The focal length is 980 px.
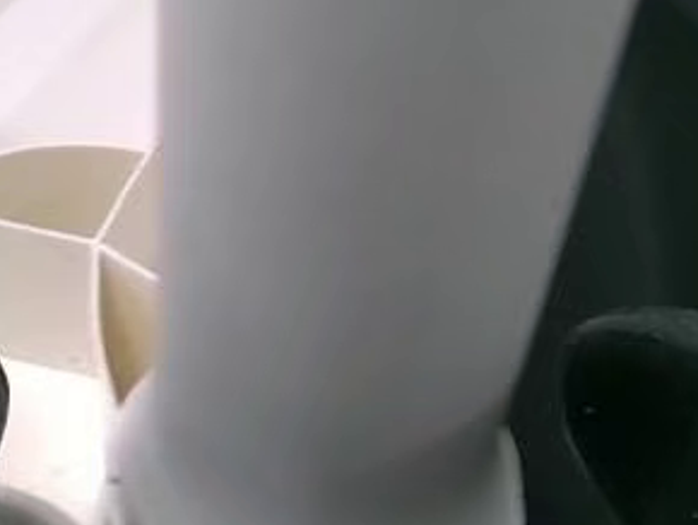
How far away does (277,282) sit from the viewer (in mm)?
68

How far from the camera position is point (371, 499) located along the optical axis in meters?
0.084

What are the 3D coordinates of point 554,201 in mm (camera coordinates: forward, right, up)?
(82, 16, 5)

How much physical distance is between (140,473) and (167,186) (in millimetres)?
32

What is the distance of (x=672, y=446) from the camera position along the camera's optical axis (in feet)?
0.277

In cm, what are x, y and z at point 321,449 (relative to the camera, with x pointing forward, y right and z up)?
(7.9, -0.2, -1.5)

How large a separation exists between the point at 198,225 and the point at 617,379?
41mm

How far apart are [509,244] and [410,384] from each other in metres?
0.013

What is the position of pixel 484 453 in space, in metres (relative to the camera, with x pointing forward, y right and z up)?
(0.092, 0.012, -0.017)

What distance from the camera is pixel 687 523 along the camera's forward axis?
0.083 metres

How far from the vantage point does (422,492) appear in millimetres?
87

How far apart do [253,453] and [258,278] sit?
0.018 metres

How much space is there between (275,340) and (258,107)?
19mm

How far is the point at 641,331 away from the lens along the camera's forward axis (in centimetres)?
9.0

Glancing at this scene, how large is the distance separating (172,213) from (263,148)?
0.047 feet

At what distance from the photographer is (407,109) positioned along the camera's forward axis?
6.2cm

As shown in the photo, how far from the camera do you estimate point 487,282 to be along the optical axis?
7.9 centimetres

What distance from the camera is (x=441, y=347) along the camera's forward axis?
8.0cm
